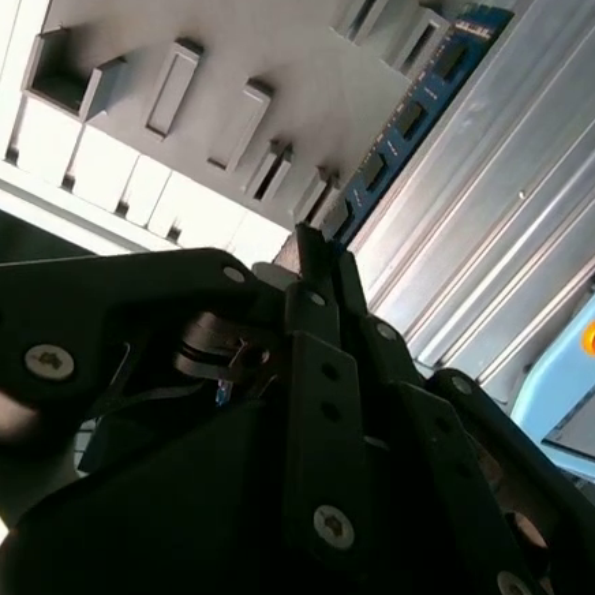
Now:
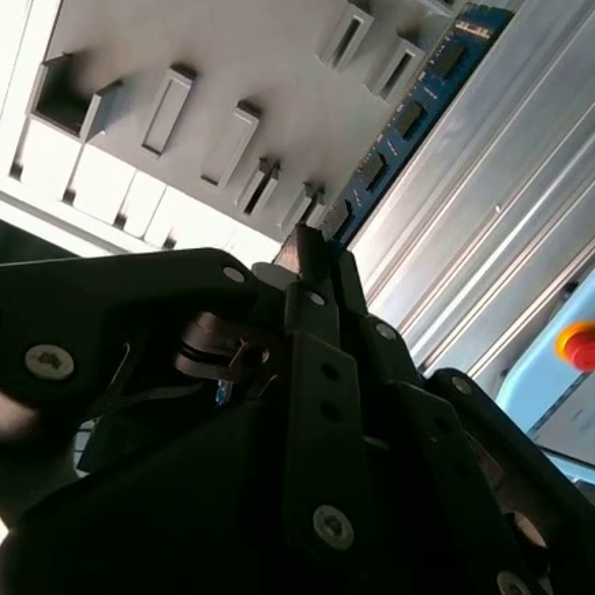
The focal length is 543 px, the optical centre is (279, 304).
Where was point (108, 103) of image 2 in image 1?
[109, 80]
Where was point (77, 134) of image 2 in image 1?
[76, 113]
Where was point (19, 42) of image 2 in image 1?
[15, 16]
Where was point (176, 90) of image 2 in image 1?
[182, 66]
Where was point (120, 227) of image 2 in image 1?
[122, 215]
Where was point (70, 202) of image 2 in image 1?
[69, 189]
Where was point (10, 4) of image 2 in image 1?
out of view
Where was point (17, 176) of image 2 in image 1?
[13, 161]
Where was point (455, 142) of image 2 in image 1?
[477, 124]
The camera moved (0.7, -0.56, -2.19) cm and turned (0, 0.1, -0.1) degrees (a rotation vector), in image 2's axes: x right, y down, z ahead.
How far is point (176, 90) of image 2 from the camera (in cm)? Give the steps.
Match in image 1: (182, 66)
Lens distortion: small
Corrected for the turn = (182, 66) rotated by (0, -0.1, 0.1) degrees = (181, 66)
Disparity in y = 66 - 90 = -24 px
Pixels from centre = 66 - 304 = -238 px
Depth = (focal length * move down - pixels from centre * move ahead) / disparity = (543 * (-0.56) - (-238) * (-2.19)) / (-24) = (-304.08 - 521.22) / (-24) = -825.3 / (-24) = 34.4 cm
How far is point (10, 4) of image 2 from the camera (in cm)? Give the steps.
Match in image 1: out of view, so can't triangulate
Estimated depth: about 32.5 cm
